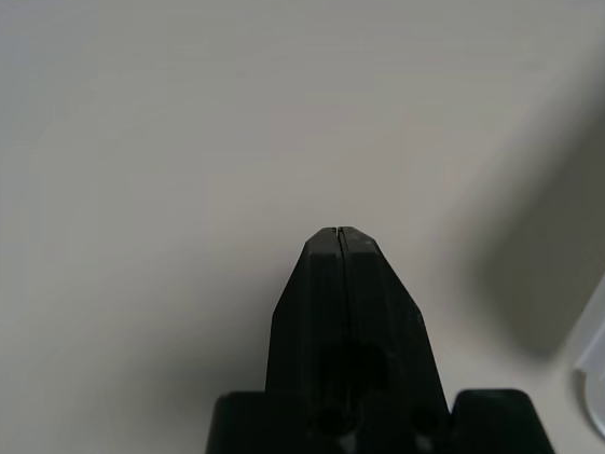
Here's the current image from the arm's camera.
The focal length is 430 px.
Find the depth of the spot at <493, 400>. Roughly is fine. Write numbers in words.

Six centimetres.

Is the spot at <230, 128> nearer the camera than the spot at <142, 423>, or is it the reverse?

The spot at <142, 423>.

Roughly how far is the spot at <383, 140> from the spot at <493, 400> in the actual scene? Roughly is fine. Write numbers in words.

Fifteen centimetres.

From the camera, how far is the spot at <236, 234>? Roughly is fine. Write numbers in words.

Seventeen centimetres.

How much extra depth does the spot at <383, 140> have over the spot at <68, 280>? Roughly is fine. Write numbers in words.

Three centimetres.

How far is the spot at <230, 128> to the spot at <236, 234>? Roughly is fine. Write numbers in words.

Six centimetres.

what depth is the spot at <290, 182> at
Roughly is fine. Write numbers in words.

Eighteen centimetres.

